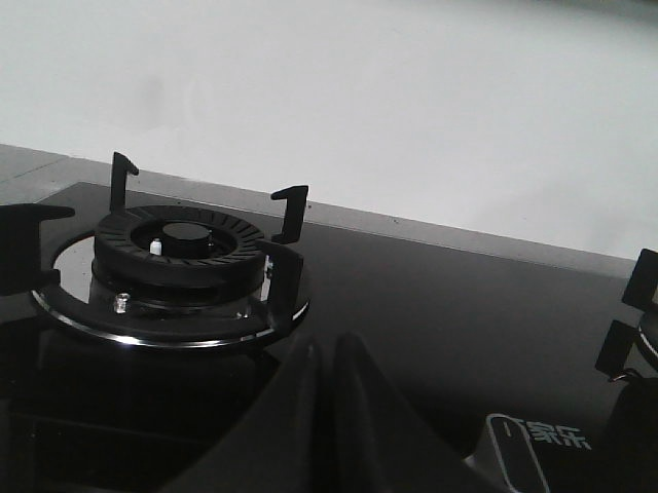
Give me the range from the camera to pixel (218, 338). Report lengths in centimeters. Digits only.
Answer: 27.8
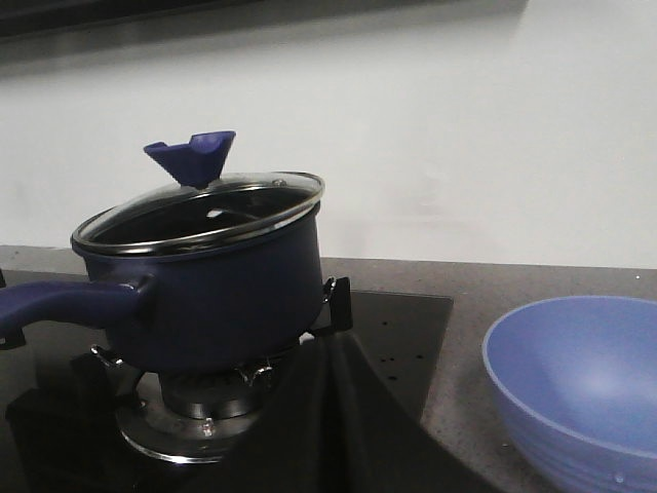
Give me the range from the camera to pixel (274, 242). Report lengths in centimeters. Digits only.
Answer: 30.3
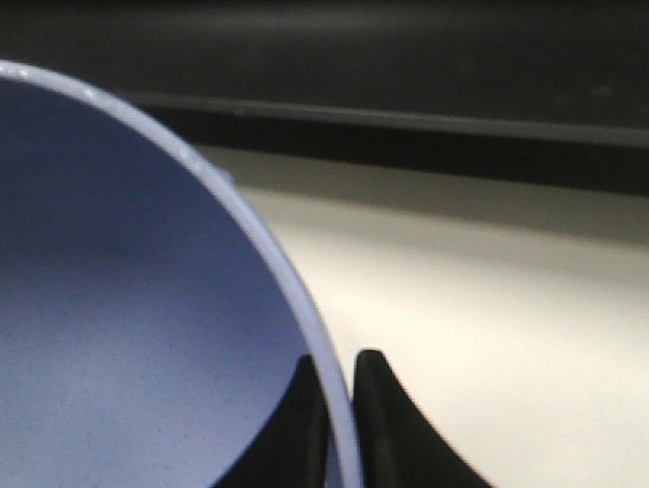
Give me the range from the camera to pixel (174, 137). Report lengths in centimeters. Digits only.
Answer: 11.1
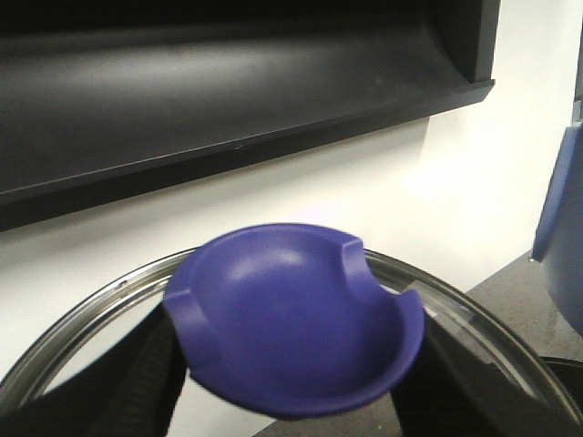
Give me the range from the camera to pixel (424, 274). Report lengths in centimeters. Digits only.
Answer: 18.5
